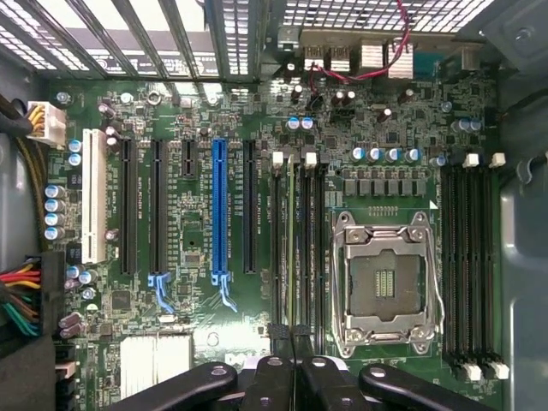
From the viewpoint of this photo, the motherboard seen at (193, 213) is twenty-three centimetres away.
From where the picture was taken, the spot at (449, 290) is about twenty-four centimetres away.
Of the two, the spot at (191, 29) and the spot at (89, 215), the one nearest the camera is the spot at (191, 29).
The camera is separated from the spot at (347, 89) by twenty-four centimetres.
The image puts the spot at (90, 250) at a depth of twenty-one centimetres.
The motherboard seen at (193, 213) and the spot at (191, 29) sit about eleven centimetres from each other.
The distance from the camera to the spot at (502, 251) is twenty-five centimetres.
